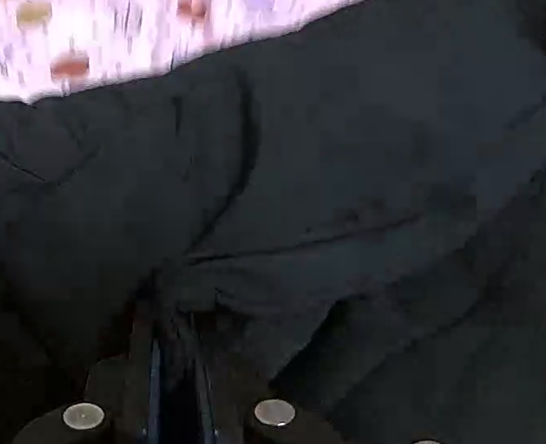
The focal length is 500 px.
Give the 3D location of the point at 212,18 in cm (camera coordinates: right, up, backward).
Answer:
(-2.8, 10.3, -24.3)

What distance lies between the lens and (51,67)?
0.204 metres

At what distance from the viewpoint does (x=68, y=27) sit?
0.219 m

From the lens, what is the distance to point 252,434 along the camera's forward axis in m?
0.076

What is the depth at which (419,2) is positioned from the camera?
0.611 feet

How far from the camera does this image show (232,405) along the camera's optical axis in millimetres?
83

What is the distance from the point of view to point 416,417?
12.0 cm

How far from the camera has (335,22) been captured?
17.0 centimetres

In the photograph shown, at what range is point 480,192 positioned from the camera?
0.525ft

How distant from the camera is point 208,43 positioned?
236 millimetres

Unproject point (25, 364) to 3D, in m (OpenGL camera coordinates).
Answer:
(-0.059, -0.036, -0.110)
